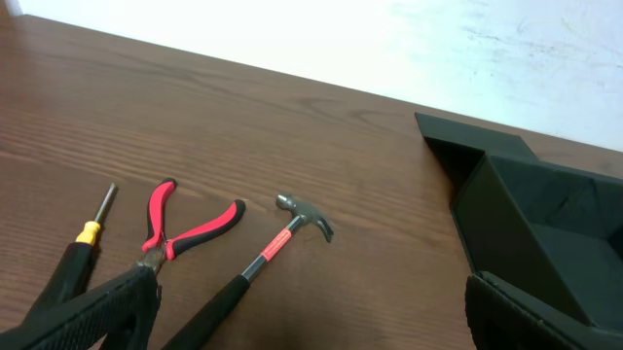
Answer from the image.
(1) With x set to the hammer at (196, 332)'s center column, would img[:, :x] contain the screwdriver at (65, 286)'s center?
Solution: Yes.
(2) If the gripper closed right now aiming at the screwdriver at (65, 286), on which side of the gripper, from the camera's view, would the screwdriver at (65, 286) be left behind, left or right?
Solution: Left.
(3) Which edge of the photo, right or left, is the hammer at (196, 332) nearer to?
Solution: Left.
